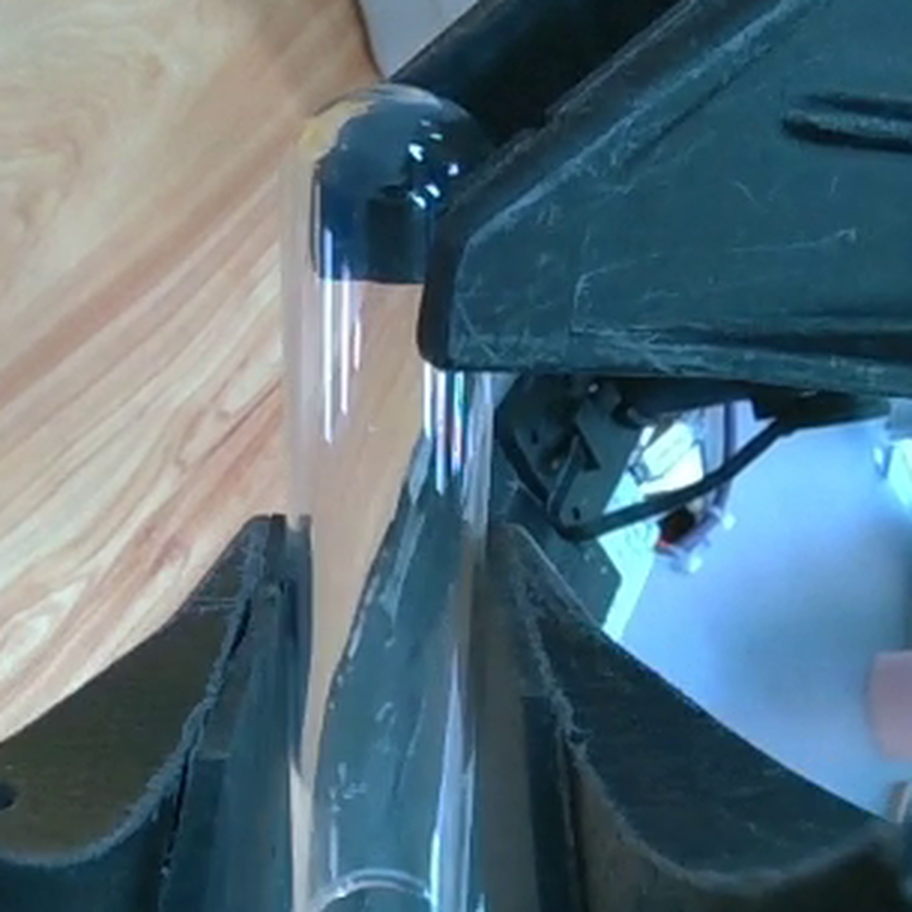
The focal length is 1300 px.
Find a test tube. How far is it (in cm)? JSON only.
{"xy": [387, 417], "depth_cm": 12.1}
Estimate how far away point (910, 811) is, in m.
0.776
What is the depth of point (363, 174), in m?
0.112
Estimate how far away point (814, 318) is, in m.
0.120
